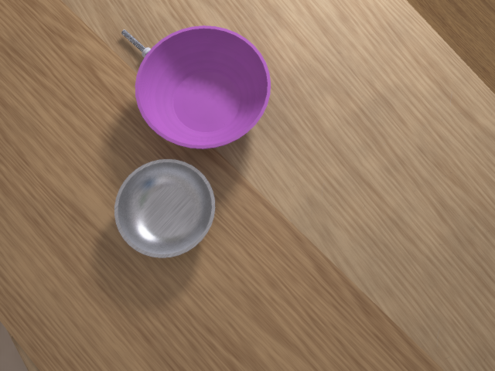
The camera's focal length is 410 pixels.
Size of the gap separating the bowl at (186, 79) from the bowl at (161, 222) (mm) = 13
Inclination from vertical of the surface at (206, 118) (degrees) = 90
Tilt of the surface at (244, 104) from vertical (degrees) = 54
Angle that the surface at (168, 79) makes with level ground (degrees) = 41
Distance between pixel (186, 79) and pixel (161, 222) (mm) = 147
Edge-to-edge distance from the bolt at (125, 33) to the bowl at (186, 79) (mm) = 27
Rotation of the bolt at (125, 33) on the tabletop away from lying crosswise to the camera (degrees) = 44
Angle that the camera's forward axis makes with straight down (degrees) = 15
